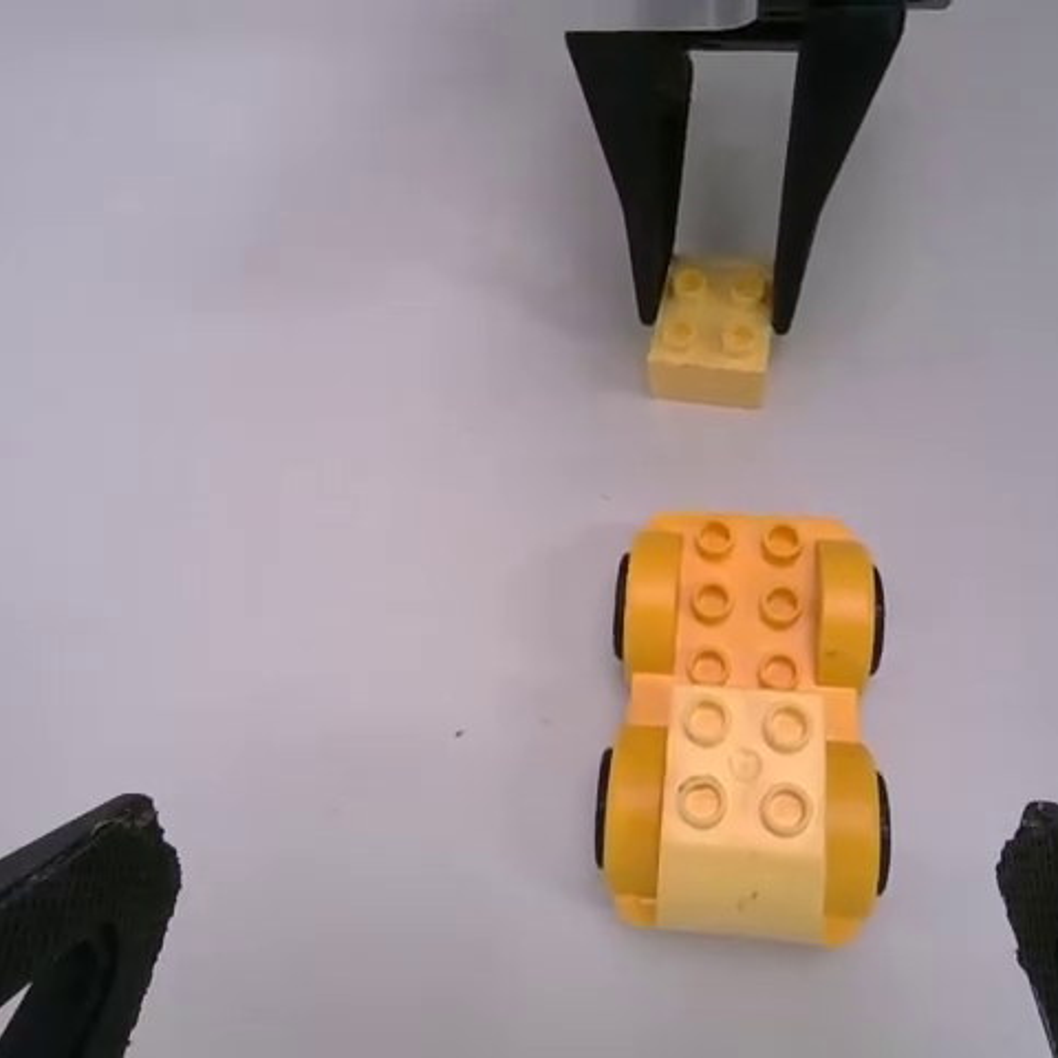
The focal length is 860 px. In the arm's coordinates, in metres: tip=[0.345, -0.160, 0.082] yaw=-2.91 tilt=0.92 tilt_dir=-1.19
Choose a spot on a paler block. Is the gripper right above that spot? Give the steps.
Paler block: at (743, 805)
Where the gripper would land: (662, 891)
Offset right in the image ≈ 0.017 m
Offset up in the image ≈ 0.016 m
Image right, in the arm's axes = (cos(yaw), sin(yaw)) = (cos(-2.91), sin(-2.91)) = (-0.973, -0.230)
Image up, in the arm's axes = (-sin(yaw), cos(yaw)) = (0.230, -0.973)
Move = offset right × image right + offset up × image up = 0.017 × (-0.973, -0.230) + 0.016 × (0.230, -0.973) = (-0.013, -0.019) m
Target = tip + move = (0.345, -0.160) + (-0.013, -0.019) = (0.332, -0.179) m
Distance to move = √((-0.013)² + (-0.019)²) = 0.023 m
Lined up (within 0.02 m)? 0.023 ≥ 0.02, so no
